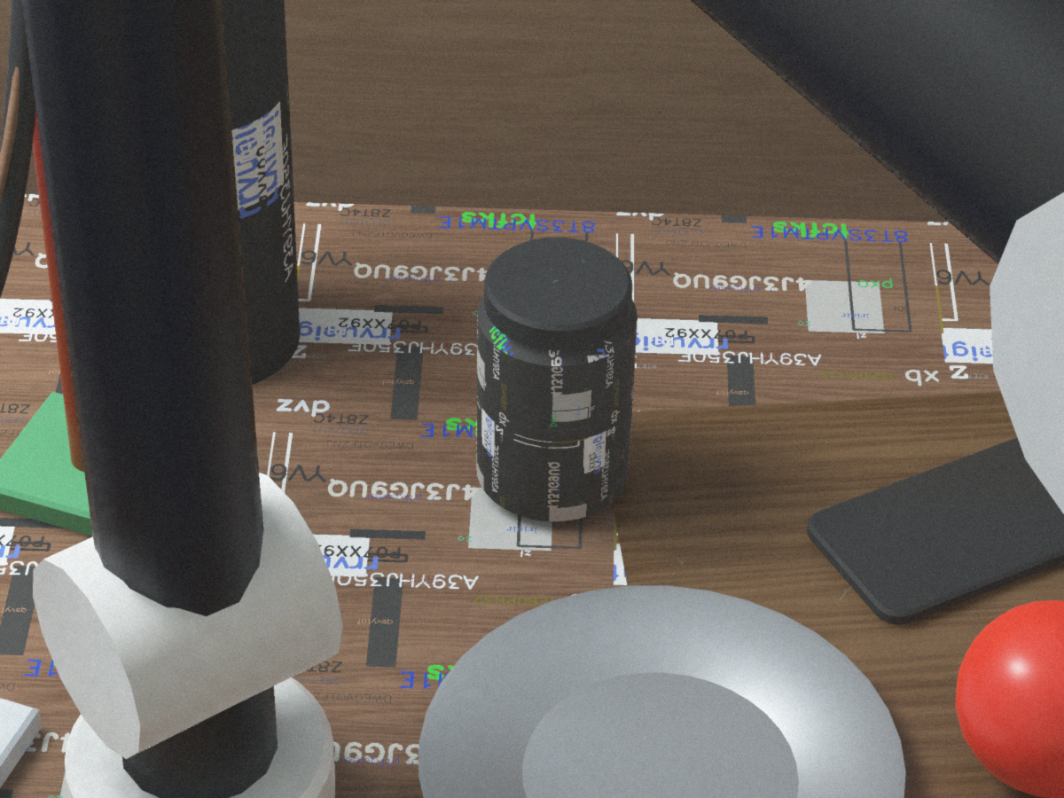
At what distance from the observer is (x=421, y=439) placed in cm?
136.5

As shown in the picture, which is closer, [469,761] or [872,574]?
[469,761]

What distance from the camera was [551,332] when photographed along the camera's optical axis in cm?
124.2

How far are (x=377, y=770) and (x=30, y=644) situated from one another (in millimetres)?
173

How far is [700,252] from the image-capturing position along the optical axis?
1.479 metres

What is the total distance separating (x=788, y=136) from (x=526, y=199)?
174mm

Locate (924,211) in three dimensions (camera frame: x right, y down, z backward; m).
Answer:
(0.253, -0.121, -1.815)

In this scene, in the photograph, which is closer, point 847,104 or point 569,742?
point 847,104

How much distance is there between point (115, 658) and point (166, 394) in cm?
11.9

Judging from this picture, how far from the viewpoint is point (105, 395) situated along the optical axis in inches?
39.67

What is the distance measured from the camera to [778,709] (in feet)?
4.025

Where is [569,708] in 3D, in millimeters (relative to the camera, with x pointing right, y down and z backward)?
(16, 135, -1228)

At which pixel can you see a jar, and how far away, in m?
(555, 379), 1.256 m

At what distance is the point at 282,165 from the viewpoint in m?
1.331

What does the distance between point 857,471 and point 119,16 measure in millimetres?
557

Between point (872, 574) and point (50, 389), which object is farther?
point (50, 389)

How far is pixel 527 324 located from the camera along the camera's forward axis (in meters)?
1.244

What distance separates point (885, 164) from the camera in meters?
0.590
